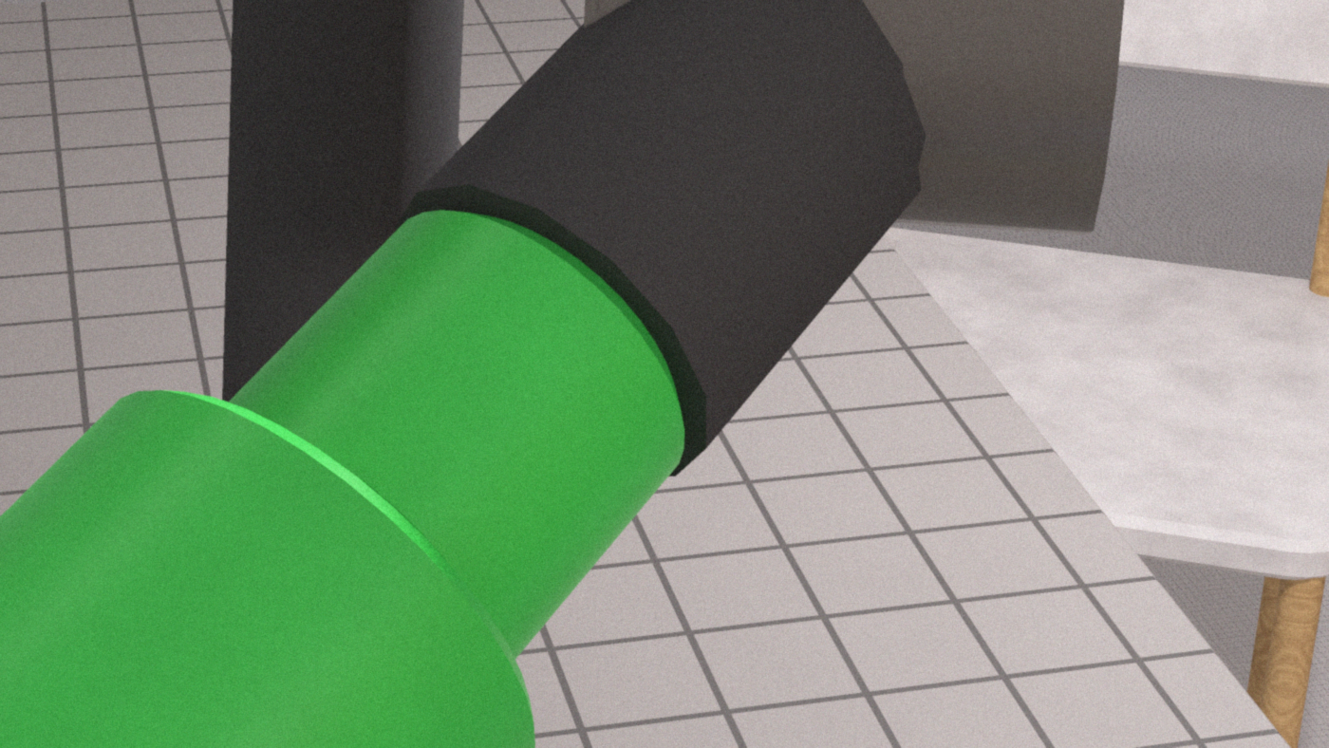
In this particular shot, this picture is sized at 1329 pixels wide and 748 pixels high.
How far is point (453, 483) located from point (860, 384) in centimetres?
69.7

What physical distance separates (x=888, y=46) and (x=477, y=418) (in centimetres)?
7.5

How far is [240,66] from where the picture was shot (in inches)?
19.76

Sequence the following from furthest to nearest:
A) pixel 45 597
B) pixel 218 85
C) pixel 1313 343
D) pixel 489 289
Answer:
pixel 1313 343
pixel 218 85
pixel 489 289
pixel 45 597

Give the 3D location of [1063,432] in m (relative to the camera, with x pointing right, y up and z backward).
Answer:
(0.273, -0.040, -1.733)

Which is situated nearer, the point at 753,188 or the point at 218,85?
the point at 753,188

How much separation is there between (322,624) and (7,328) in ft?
2.526

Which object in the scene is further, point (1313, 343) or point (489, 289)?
point (1313, 343)

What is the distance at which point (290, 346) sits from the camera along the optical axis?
28.4 centimetres

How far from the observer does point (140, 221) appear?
1.080 meters

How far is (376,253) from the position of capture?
29.4 centimetres

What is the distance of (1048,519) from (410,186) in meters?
0.423

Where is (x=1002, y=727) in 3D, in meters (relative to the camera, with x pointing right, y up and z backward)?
(0.102, -0.106, -0.762)

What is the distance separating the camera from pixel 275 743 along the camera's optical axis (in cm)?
24.5

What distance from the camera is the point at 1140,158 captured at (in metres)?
3.407

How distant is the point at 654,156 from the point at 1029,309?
64.45 inches

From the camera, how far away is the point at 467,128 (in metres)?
1.184

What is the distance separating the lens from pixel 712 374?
0.292 metres

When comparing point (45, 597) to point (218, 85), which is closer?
point (45, 597)

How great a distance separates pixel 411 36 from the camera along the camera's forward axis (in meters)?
0.495

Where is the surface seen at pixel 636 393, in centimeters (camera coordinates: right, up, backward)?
(-0.3, -0.2, -28.5)

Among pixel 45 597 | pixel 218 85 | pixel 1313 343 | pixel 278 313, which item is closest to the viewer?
pixel 45 597

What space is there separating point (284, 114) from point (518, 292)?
22.5cm
